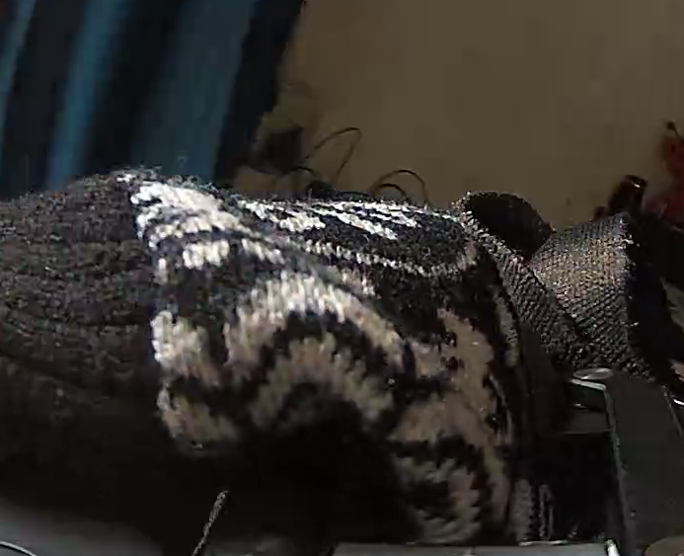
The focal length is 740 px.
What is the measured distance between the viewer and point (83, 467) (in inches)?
2.92

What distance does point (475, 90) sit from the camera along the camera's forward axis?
5.730 ft

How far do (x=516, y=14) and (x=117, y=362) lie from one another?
1.81m

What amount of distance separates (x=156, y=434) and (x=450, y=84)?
67.41 inches

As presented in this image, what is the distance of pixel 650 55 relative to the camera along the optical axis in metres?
2.04

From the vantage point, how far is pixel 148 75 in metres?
0.51

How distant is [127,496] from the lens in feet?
0.24

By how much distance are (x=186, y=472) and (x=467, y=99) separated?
1.77m

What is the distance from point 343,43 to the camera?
1495 millimetres

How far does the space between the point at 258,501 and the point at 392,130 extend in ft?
5.40

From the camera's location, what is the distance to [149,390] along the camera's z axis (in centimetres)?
7.1

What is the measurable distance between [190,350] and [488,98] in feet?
5.94

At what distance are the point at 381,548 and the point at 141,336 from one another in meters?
0.03

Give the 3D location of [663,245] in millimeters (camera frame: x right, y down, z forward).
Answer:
(1091, -93, 2355)

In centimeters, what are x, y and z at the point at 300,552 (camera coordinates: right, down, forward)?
(-0.5, 2.6, 6.7)

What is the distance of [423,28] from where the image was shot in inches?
62.19

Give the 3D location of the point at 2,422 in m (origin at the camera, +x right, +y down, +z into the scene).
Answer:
(-0.036, 0.016, 0.072)

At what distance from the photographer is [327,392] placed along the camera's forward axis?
0.245ft
